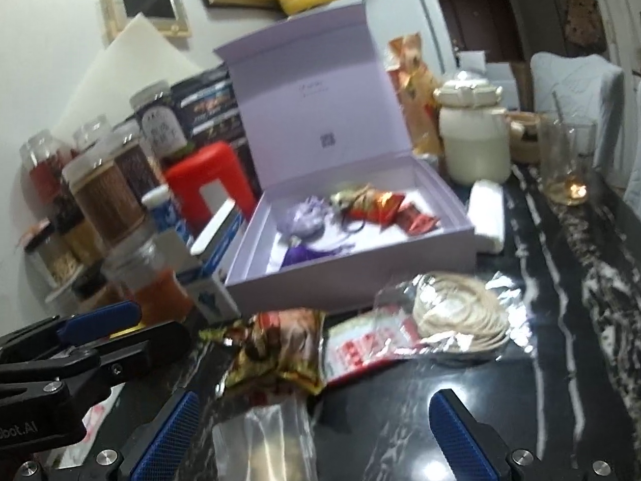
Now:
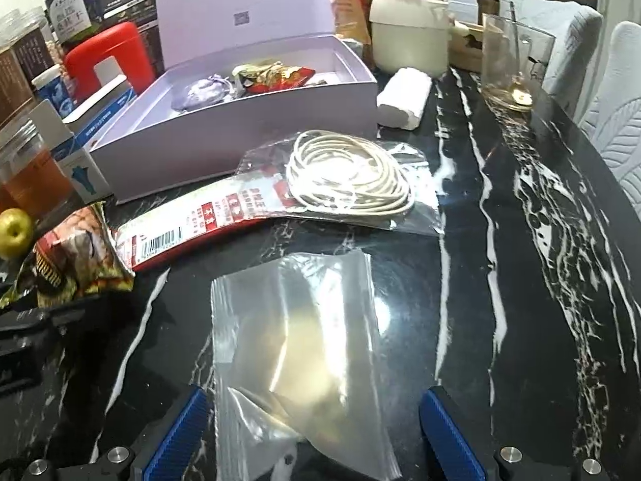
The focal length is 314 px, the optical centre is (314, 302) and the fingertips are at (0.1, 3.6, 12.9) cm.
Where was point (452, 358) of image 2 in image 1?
[548, 451]
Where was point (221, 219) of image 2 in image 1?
[365, 357]
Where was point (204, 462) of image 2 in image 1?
out of view
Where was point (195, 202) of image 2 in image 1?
[337, 340]
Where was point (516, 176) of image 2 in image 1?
[583, 285]
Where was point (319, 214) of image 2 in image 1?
[447, 353]
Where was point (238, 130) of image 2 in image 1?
[364, 273]
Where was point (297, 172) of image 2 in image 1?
[422, 315]
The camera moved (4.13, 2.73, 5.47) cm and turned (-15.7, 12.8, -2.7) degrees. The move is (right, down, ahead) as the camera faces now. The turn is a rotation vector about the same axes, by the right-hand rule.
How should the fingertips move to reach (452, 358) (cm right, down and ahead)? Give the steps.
Same point in image 1: (548, 451)
Lens distortion: too large to triangulate
Depth by eye ≈ 12.7 cm
Right of the camera ≈ 6.0 cm
Down from the camera ≈ 2.5 cm
Offset = (right, down, depth) − fingertips = (6.0, 2.5, 12.7) − (0.1, 3.6, 12.9) = (5.9, -1.1, -0.2) cm
Between the fingers? no
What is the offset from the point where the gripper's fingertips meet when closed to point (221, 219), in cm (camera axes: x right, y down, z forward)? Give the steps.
Same point in image 1: (365, 357)
Lens distortion: too large to triangulate
Depth by eye ≈ 17.6 cm
Right of the camera ≈ -5.5 cm
Down from the camera ≈ -4.9 cm
Offset = (right, down, depth) − fingertips = (-5.5, -4.9, 17.6) − (0.1, 3.6, 12.9) = (-5.6, -8.5, 4.7) cm
Between the fingers? no
